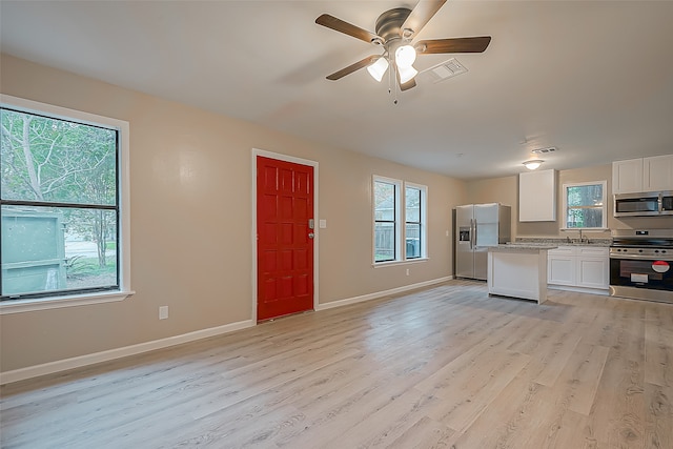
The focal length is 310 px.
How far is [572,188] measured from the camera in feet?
21.3

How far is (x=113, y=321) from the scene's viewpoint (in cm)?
284

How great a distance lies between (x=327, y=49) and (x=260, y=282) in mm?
2717

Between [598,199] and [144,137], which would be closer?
[144,137]

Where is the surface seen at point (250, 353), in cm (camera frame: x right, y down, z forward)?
(-81, 122, 297)

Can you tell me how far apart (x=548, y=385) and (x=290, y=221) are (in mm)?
3157

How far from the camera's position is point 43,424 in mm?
1905

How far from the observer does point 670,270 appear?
4.95 m

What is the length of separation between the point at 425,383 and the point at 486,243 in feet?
17.5

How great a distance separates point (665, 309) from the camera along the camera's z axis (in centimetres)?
462

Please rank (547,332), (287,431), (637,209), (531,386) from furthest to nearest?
(637,209), (547,332), (531,386), (287,431)

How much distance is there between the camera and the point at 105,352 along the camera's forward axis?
2.79 meters

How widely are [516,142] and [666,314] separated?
3109 mm

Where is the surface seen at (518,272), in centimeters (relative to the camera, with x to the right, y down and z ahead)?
(297, 79, 513)

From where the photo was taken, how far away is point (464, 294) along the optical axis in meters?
5.65

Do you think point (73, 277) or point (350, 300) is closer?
point (73, 277)

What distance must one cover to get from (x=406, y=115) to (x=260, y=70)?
1.72 m

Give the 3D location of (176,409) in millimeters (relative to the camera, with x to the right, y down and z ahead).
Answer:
(-1046, 1208, 2055)

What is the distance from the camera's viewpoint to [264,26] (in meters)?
2.06

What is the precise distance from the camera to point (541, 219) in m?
6.68

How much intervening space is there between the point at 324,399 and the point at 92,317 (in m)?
2.15

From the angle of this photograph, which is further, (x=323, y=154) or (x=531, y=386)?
(x=323, y=154)

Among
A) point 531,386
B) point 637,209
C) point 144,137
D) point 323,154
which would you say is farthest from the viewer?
point 637,209
